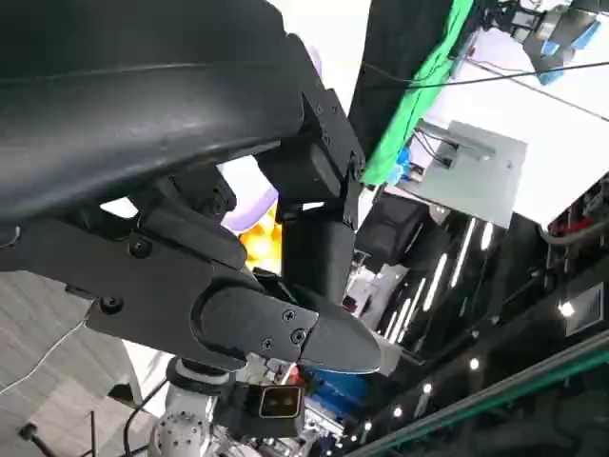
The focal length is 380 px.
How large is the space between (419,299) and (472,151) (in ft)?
13.030

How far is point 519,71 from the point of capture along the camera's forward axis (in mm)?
1735

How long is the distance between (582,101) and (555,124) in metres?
0.142

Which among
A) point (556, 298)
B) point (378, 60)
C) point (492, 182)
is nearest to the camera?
point (378, 60)

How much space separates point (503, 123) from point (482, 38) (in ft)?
1.409

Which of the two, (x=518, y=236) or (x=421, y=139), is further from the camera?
(x=518, y=236)

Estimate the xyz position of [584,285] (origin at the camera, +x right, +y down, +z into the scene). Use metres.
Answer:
(2.096, 0.422, 2.823)

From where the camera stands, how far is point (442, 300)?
4.930 m

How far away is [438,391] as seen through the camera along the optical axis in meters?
4.250

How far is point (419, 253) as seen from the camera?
281.9 cm

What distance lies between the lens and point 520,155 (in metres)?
1.401

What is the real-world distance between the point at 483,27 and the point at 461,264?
12.713ft

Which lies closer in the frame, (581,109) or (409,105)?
(409,105)

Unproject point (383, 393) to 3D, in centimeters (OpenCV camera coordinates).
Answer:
(102.1, 225.8, 513.0)

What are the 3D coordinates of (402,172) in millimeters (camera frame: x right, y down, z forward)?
(342, -211, 1376)

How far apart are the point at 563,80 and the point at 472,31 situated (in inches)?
33.55

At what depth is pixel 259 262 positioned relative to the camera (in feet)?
1.701

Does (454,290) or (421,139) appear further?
(454,290)

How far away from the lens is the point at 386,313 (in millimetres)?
5350

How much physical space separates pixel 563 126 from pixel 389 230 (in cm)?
114.7

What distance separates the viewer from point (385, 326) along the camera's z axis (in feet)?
17.494

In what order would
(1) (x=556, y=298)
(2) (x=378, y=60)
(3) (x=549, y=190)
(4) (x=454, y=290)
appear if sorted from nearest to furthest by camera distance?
(2) (x=378, y=60)
(3) (x=549, y=190)
(1) (x=556, y=298)
(4) (x=454, y=290)

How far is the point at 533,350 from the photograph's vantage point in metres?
3.181
